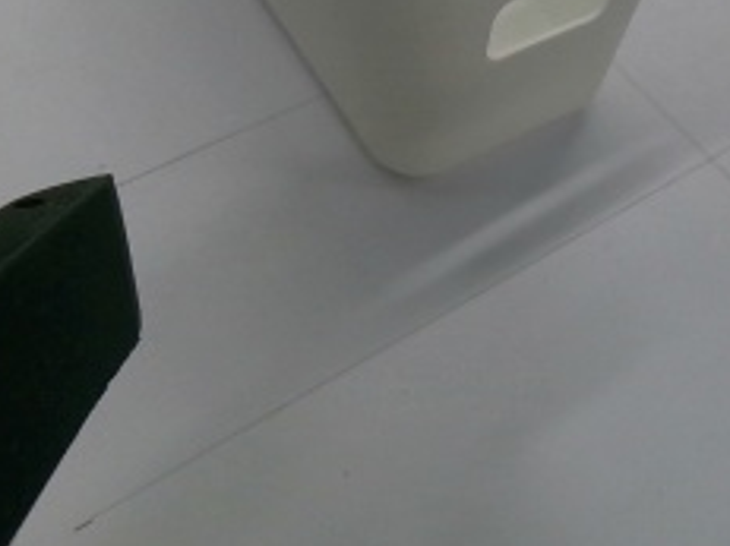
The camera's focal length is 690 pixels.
- camera to point (504, 190) distance pls
- Depth: 22.0 centimeters.
- camera to point (216, 500) distance pls
- Depth: 17.9 centimeters.
- camera to point (52, 380) distance pls
- Depth: 7.7 centimeters.
- camera to point (320, 516) distance pls
- Depth: 17.6 centimeters.
- camera to point (80, 301) distance pls
- Depth: 8.2 centimeters.
- camera to point (421, 525) distance pls
- Depth: 17.4 centimeters.
